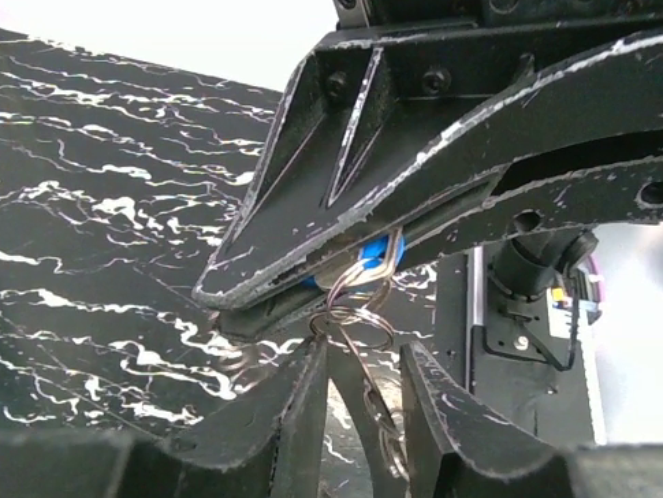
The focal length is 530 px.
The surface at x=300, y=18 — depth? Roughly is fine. 712 mm
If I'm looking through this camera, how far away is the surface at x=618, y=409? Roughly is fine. 493 mm
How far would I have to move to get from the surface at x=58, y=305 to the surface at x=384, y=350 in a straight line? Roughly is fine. 303 mm
